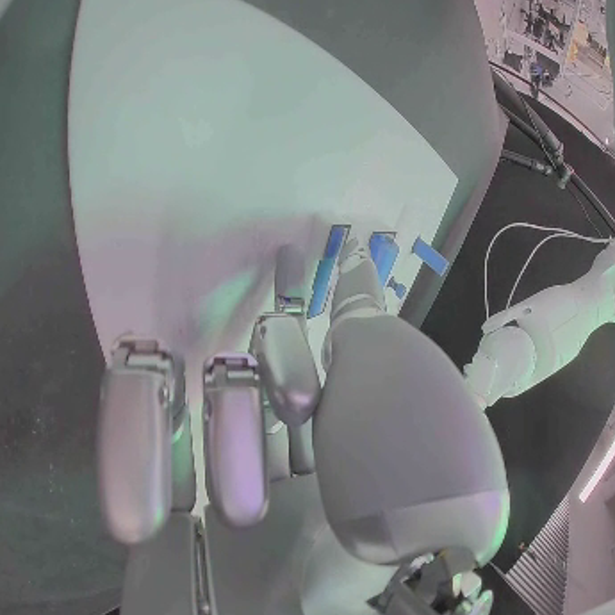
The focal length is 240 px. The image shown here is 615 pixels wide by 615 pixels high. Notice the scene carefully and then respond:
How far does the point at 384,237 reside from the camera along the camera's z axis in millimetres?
159

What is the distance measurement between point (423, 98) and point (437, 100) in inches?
1.20

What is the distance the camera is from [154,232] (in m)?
0.079

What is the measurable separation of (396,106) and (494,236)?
63.3 cm

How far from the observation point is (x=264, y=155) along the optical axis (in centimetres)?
9.6

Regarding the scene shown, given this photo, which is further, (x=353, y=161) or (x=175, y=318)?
(x=353, y=161)

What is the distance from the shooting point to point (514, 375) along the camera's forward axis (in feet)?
0.898

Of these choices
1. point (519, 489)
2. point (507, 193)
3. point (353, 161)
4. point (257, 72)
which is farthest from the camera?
point (519, 489)

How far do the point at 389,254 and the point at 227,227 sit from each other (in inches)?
4.25

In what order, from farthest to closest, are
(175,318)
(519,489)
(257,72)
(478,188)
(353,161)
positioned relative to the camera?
(519,489) → (478,188) → (353,161) → (175,318) → (257,72)

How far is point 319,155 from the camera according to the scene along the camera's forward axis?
11.6cm

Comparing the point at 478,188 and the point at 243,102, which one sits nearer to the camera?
the point at 243,102

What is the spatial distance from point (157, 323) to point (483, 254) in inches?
30.14

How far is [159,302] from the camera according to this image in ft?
0.302

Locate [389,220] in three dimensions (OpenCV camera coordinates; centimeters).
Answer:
(6.9, -6.1, 19.4)

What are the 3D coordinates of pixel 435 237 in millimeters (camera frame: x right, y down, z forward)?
(199, -91, 339)

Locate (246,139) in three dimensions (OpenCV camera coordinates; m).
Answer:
(-0.025, -0.054, 0.088)

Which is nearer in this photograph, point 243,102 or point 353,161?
point 243,102

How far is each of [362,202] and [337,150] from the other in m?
0.044

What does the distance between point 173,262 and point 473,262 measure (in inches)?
29.65

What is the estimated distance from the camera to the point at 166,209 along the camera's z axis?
0.258ft

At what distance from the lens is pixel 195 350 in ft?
0.385

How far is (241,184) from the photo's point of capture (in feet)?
0.314
